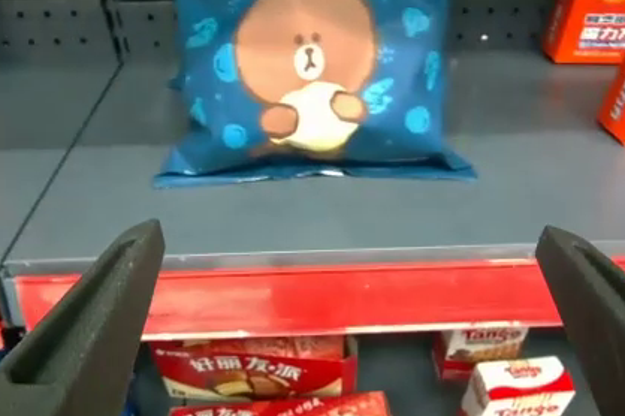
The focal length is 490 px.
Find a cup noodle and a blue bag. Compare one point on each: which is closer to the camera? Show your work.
Cup noodle: pixel (272, 367), depth ≈ 59.1 cm
Blue bag: pixel (313, 78), depth ≈ 29.3 cm
Depths: 29.3 < 59.1
Closer: blue bag
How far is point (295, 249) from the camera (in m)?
0.273
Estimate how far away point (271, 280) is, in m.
0.270
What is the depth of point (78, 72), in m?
0.456
